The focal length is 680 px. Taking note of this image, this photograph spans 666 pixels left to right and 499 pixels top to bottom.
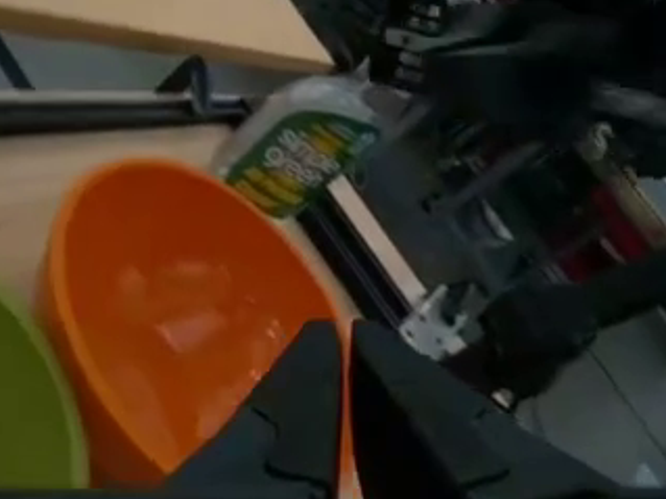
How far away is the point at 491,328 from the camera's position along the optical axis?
698mm

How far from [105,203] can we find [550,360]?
1.454 feet

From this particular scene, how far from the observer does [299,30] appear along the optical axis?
1010 mm

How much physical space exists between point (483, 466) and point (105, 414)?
9.97 inches

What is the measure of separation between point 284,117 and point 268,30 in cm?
36.2

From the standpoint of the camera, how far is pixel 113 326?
419 millimetres

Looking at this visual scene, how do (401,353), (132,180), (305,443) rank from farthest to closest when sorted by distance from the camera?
(132,180), (401,353), (305,443)

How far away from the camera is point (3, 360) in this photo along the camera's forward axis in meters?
0.29

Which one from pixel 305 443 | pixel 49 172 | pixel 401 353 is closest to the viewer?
pixel 305 443

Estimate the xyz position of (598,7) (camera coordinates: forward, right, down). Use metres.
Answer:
(0.346, 0.133, -0.122)

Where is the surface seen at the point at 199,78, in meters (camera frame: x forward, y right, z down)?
(0.678, -0.137, -0.174)

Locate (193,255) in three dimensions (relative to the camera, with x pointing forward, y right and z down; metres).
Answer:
(0.455, -0.096, 0.004)

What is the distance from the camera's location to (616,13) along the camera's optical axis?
1.149 feet

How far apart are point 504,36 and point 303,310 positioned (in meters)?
0.22

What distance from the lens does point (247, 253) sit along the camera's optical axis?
0.47 meters

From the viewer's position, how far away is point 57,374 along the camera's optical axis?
0.946ft

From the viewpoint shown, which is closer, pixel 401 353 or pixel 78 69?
pixel 401 353

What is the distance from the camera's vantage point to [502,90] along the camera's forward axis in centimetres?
32.8

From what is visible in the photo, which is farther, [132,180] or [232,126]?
[232,126]

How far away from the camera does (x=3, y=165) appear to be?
448 mm

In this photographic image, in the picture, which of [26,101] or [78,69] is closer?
[26,101]

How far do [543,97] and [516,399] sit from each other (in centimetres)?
41.8

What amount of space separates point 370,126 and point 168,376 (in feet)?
0.97
